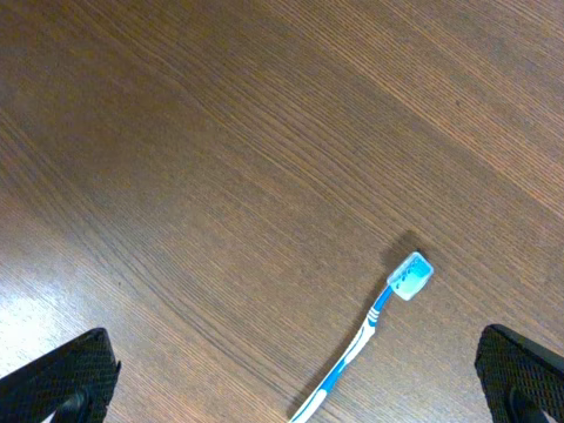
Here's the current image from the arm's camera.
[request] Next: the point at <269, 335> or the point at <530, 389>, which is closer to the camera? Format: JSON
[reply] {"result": "point at <530, 389>"}
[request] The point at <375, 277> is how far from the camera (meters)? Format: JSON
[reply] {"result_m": 0.324}
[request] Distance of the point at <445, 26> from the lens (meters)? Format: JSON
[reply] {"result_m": 0.317}
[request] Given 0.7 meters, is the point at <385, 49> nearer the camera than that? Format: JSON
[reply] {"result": true}
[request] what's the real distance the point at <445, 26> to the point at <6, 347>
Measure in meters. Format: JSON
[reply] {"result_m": 0.495}
